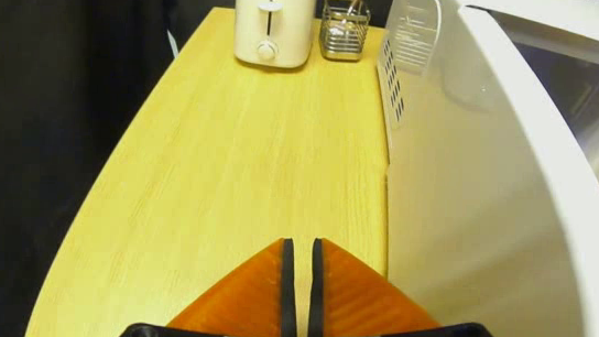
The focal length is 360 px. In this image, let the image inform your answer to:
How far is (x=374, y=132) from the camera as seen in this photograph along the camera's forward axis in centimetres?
46.9

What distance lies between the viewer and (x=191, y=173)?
385 mm

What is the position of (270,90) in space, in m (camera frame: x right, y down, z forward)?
(-0.043, -0.128, 0.502)

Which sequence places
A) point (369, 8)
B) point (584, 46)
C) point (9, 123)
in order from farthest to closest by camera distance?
1. point (369, 8)
2. point (9, 123)
3. point (584, 46)

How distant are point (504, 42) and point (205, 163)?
0.332 m

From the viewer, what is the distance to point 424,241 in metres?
0.258

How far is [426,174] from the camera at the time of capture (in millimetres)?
279

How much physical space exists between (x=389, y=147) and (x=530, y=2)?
0.835 ft

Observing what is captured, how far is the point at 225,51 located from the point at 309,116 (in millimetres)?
217

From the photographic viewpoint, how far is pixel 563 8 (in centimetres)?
27.7

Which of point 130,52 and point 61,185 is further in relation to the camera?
point 130,52

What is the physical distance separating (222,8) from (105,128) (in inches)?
14.95

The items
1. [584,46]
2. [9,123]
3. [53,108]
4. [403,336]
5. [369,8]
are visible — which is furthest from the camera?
[369,8]

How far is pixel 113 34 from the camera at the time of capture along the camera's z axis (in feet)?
1.831

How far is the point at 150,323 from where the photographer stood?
269mm

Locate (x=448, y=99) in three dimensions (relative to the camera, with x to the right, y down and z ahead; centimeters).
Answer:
(11.4, -5.5, 24.7)

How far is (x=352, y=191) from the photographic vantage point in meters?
0.400

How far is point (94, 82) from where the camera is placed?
49.7 centimetres

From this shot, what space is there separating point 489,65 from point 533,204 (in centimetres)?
10.3

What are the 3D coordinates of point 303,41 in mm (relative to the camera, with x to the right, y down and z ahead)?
(6, -218, 502)

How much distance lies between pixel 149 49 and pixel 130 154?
17.76 inches

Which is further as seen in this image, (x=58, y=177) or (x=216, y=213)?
(x=58, y=177)
